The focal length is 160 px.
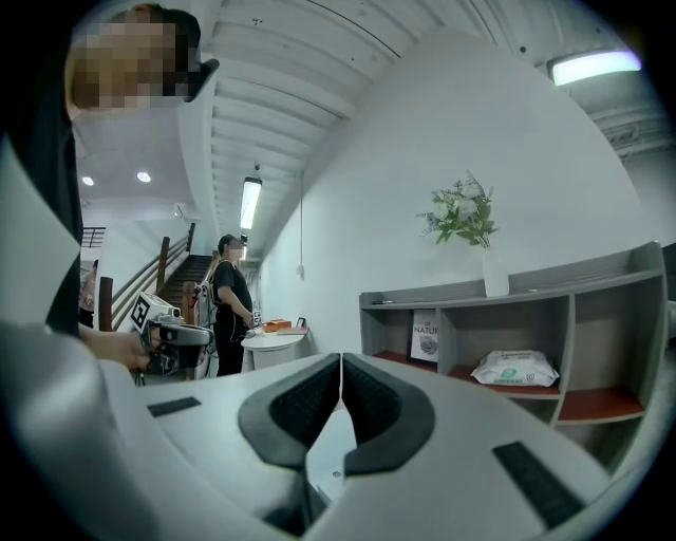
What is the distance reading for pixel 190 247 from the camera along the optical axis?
405.8cm

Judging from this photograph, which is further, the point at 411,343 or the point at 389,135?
the point at 389,135

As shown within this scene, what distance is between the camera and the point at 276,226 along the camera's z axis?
2.780 meters

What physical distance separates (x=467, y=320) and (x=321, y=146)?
190.0 centimetres

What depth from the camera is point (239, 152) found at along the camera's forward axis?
139.2 centimetres

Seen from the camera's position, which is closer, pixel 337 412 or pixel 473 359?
pixel 473 359

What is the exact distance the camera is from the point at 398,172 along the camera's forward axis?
659 millimetres

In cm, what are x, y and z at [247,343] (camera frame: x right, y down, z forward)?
(-61.5, 48.6, 93.4)

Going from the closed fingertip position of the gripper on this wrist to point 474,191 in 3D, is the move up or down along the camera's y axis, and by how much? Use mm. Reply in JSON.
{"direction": "up", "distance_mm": 248}

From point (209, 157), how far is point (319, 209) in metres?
1.489

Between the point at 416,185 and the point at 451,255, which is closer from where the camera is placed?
the point at 451,255

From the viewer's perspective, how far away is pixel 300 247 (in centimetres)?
165.5

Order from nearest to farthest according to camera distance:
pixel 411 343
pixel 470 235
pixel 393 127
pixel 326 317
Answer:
pixel 470 235 → pixel 411 343 → pixel 393 127 → pixel 326 317

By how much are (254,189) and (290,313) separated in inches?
58.40

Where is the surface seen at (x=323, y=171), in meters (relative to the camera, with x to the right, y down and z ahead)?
(-0.145, -0.926, 1.335)

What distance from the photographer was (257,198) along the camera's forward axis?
1689 mm

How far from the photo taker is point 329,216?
1186 mm

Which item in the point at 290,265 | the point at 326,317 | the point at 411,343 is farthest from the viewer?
the point at 290,265

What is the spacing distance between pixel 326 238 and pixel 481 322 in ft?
3.446

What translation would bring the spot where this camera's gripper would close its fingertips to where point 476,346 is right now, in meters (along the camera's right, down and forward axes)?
(0.421, 0.171, 0.261)

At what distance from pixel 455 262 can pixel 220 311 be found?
1.454 meters

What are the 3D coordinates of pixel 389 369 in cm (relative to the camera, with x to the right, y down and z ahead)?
(2.9, 5.7, 8.3)

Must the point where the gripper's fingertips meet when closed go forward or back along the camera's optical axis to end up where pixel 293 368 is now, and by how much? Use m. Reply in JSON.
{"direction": "back", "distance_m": 0.025}

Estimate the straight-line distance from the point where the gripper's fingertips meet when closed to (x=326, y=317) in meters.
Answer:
1.054

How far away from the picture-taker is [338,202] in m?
1.088

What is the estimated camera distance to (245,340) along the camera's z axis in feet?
3.331

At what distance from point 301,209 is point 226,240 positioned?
2.847 feet
